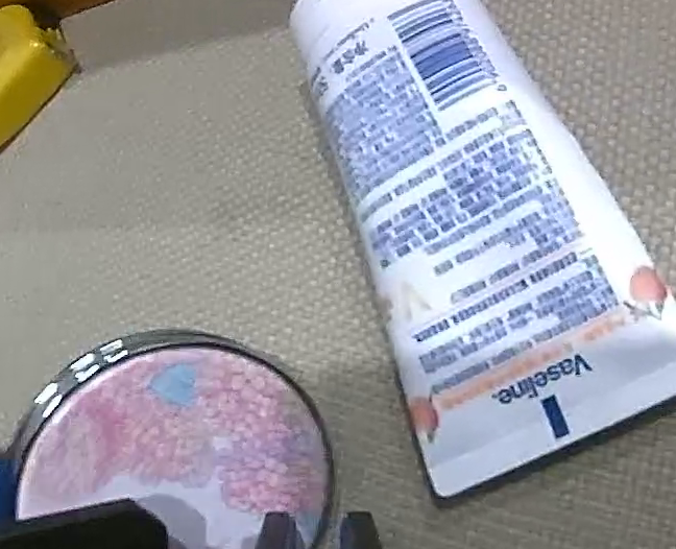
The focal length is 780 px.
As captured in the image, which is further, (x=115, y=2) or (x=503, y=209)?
(x=115, y=2)

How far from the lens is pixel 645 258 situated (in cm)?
12.3

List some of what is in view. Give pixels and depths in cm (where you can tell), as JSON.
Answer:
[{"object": "white Vaseline tube", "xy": [486, 204], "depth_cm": 13.2}, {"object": "mirror", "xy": [172, 451]}]

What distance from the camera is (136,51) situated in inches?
9.35

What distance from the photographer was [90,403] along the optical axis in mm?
147

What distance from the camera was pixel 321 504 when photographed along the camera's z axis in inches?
5.83

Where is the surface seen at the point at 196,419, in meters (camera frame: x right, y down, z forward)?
(-0.028, 0.028, 0.149)

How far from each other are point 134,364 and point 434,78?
8.0cm

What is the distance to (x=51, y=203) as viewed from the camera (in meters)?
0.235

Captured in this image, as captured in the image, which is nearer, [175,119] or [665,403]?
[665,403]

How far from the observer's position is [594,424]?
119 mm

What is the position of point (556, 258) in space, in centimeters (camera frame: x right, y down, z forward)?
(3.6, -0.3, 12.5)

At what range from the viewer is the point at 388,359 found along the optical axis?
0.515ft

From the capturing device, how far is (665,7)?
0.149 m

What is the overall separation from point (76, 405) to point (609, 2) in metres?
0.141

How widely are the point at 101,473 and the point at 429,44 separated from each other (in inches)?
4.09

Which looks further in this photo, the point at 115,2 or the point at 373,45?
the point at 115,2

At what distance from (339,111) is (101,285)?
3.69 inches
